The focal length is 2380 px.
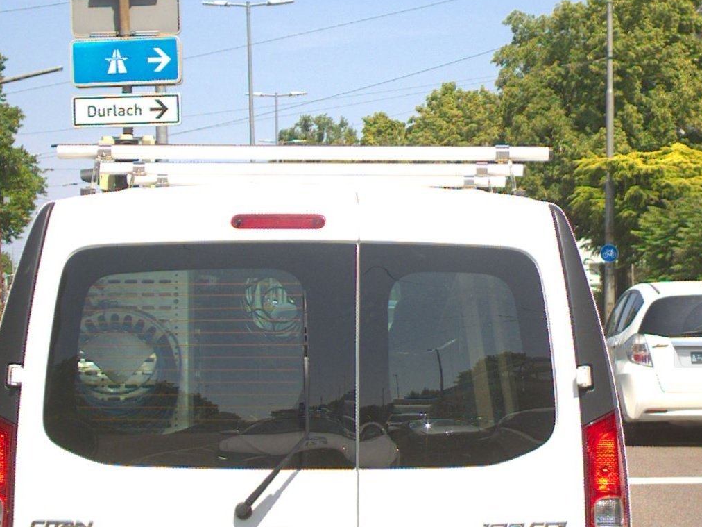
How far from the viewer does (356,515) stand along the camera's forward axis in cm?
560

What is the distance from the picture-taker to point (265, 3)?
60508 mm

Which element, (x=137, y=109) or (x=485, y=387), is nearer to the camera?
(x=485, y=387)

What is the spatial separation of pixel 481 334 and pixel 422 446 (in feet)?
1.19

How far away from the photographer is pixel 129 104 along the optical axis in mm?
26251

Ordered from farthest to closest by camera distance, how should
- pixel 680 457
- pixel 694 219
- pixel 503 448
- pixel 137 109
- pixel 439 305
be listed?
pixel 694 219, pixel 137 109, pixel 680 457, pixel 503 448, pixel 439 305

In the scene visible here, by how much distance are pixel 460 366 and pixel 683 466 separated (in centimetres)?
1292

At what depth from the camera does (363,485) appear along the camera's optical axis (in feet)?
18.1

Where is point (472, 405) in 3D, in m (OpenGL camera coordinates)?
(0.32, -0.37, -6.27)

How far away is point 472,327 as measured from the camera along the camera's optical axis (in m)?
6.15

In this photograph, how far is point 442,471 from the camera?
5.59m

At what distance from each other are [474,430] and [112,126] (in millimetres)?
20374

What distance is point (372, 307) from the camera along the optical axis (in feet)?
18.6

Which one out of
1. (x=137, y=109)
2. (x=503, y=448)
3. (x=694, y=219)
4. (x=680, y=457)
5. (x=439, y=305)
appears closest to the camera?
(x=439, y=305)

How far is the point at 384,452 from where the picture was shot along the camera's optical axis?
5627 millimetres

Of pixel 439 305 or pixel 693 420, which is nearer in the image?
pixel 439 305

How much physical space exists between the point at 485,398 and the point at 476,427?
0.49m

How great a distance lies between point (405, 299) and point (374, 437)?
36 cm

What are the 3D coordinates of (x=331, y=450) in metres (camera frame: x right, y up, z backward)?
(-0.05, -0.44, -5.61)

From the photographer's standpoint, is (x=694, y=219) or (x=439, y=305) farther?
(x=694, y=219)

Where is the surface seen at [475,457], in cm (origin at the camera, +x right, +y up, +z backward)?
(33, -52, -635)

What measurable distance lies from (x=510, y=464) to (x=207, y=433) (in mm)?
1100

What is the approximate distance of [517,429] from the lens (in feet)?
19.3
